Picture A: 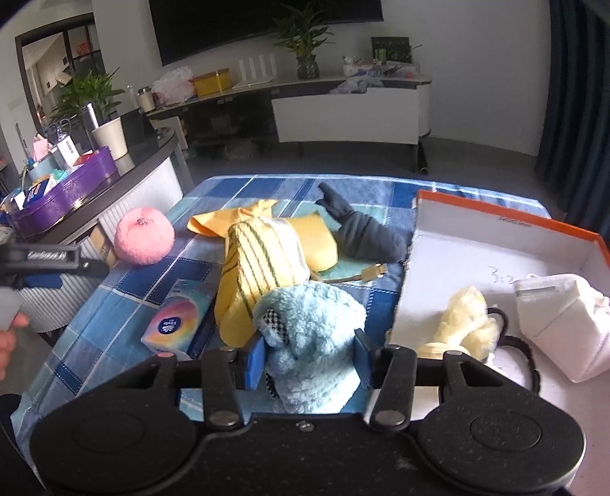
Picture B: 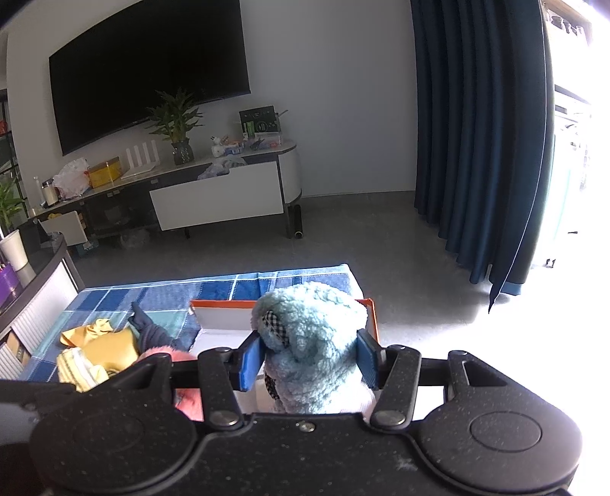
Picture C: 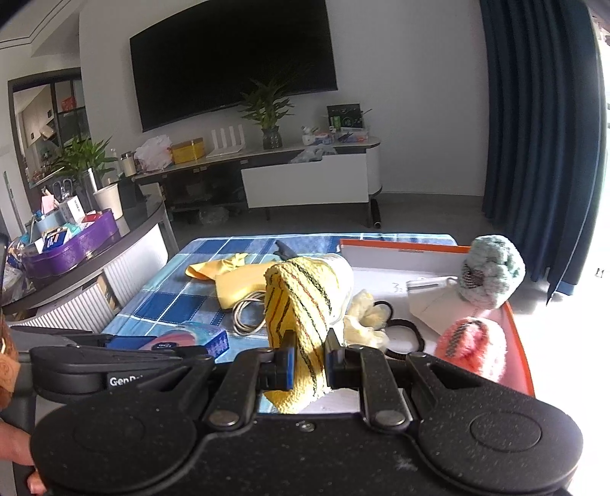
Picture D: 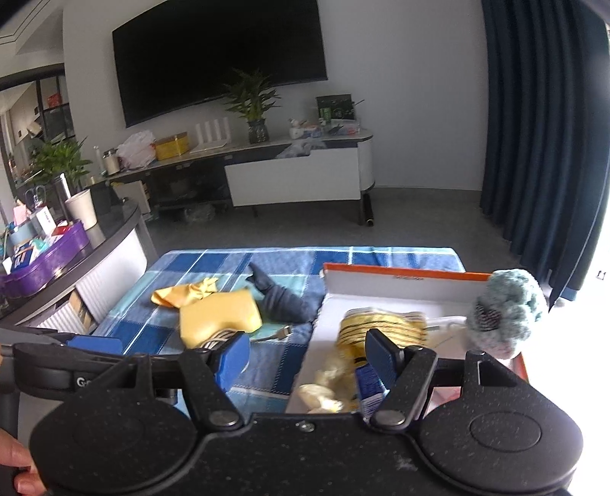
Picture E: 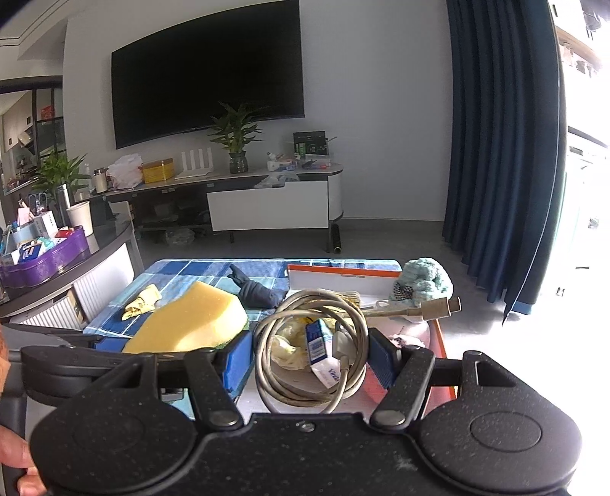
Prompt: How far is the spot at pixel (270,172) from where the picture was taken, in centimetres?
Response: 138.0 centimeters.

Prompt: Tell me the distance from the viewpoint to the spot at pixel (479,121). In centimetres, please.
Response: 107.9 centimeters.

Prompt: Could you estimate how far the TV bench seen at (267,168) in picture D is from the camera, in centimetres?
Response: 116.7 centimeters.

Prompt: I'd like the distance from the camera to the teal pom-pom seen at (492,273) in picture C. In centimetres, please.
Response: 25.3 centimeters.

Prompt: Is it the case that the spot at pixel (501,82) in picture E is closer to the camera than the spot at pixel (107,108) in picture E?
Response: Yes.

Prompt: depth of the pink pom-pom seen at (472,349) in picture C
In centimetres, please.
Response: 19.9 centimeters.

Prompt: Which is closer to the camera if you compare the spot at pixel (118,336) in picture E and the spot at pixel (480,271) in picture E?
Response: The spot at pixel (118,336) in picture E.

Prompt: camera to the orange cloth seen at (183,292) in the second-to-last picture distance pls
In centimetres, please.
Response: 39.3 centimeters.

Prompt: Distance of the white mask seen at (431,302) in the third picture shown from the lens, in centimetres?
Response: 31.4 centimeters.

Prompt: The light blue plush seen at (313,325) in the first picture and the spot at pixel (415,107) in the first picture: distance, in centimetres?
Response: 107.6 centimeters.

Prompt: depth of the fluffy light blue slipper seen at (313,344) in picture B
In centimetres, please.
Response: 11.6 centimeters.

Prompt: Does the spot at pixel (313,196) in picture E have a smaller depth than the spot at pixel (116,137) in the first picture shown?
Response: No.

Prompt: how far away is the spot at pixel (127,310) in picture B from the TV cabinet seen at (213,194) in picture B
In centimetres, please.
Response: 82.0 centimeters.

